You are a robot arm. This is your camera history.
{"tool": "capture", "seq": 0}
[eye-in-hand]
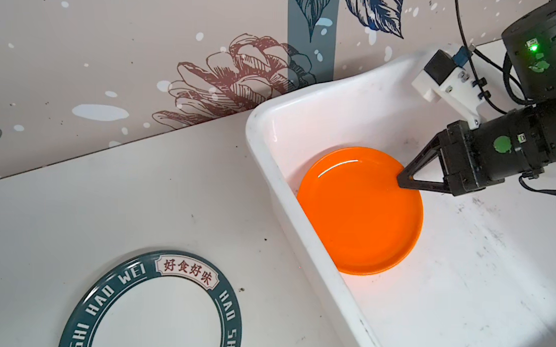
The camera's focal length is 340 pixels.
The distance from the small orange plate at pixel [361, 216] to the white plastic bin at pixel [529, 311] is 228 mm.
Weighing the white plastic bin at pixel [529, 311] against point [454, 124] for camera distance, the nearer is point [454, 124].
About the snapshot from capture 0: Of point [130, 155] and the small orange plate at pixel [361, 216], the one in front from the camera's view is the small orange plate at pixel [361, 216].
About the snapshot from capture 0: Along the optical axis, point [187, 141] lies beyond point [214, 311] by 140 mm.
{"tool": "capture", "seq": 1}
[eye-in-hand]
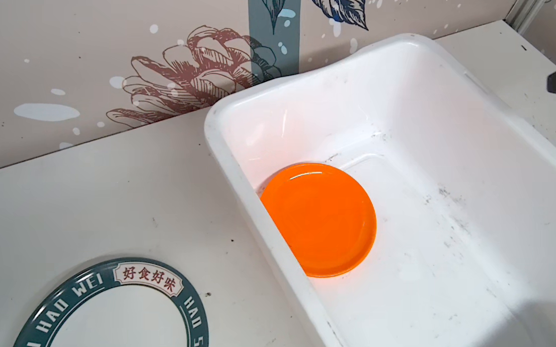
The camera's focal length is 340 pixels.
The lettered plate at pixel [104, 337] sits 361 mm from the camera.
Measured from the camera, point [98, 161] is 479 mm away.
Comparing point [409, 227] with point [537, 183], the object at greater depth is point [409, 227].
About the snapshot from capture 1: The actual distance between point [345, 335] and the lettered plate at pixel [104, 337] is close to 254 mm.
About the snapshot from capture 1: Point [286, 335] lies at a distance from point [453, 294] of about 209 mm.
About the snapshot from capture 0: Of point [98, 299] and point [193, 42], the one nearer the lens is point [98, 299].
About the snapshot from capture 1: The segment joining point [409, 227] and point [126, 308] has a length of 354 mm.
